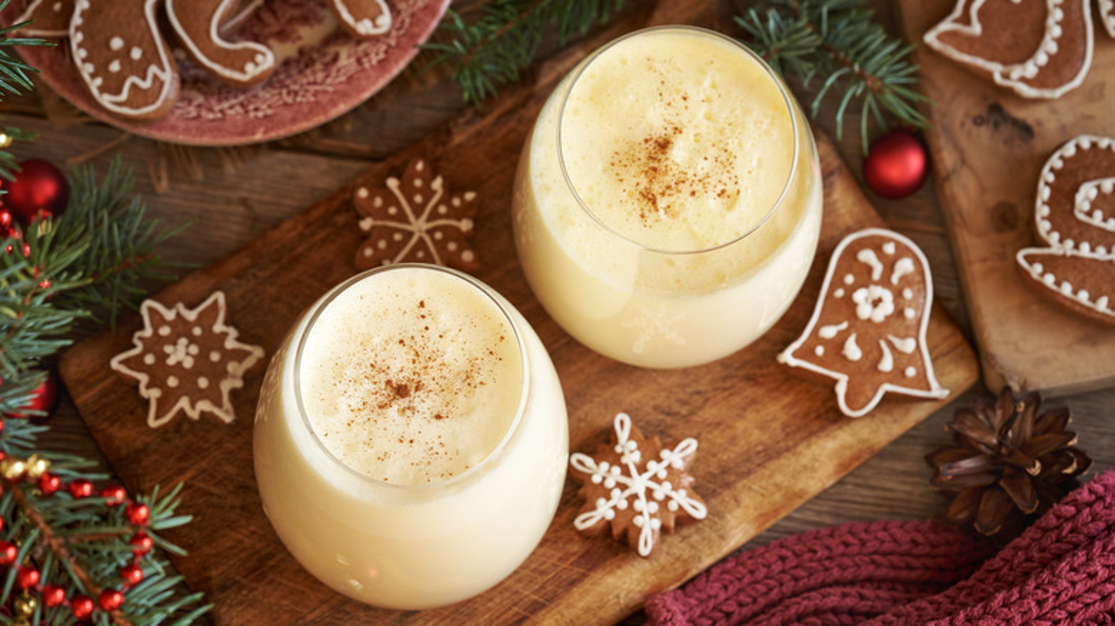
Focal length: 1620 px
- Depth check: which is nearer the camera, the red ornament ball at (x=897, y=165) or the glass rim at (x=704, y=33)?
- the glass rim
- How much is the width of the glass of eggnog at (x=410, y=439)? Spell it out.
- ninety-one millimetres
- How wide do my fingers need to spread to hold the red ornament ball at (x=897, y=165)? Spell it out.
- twenty-five millimetres
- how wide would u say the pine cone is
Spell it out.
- forty-nine millimetres
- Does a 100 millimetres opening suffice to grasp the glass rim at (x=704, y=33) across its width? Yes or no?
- yes
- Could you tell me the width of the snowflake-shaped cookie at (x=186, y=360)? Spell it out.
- fifty-one millimetres
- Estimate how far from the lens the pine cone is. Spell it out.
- five hundred fifty-eight millimetres
